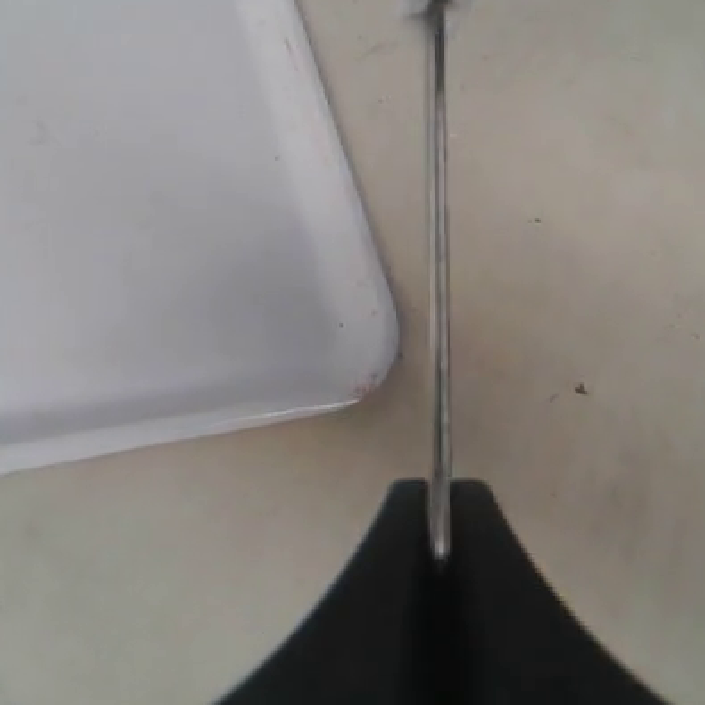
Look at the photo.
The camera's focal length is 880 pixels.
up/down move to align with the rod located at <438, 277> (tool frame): 2.7 centimeters down.
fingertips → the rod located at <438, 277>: 19.5 centimeters.
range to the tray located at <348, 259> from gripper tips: 17.9 centimeters.
